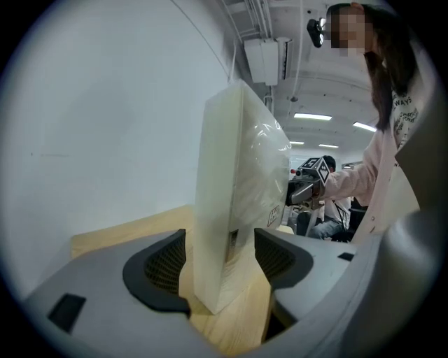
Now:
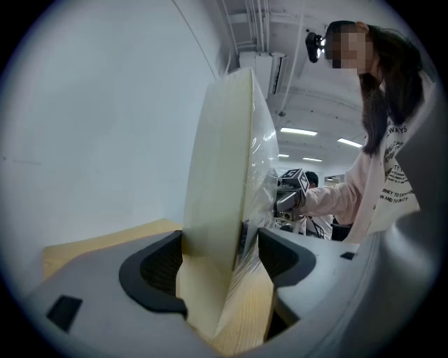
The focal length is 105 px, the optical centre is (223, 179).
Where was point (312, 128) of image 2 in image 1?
[326, 112]
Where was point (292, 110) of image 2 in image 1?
[305, 94]
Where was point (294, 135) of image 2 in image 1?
[308, 121]
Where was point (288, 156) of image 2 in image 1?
[303, 143]
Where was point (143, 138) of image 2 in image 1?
[165, 129]
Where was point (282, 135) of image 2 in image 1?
[296, 122]
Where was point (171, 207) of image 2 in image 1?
[193, 194]
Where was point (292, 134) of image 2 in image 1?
[306, 120]
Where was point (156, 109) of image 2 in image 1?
[174, 101]
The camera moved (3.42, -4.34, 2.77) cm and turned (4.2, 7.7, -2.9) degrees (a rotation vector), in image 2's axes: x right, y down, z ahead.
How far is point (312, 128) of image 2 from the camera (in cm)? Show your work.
Match in image 1: (326, 112)
Lens distortion: too large to triangulate
Depth by eye ≈ 325.7 cm
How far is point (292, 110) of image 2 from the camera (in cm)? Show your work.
Match in image 1: (305, 94)
Lens distortion: too large to triangulate
Depth by eye ≈ 278.0 cm
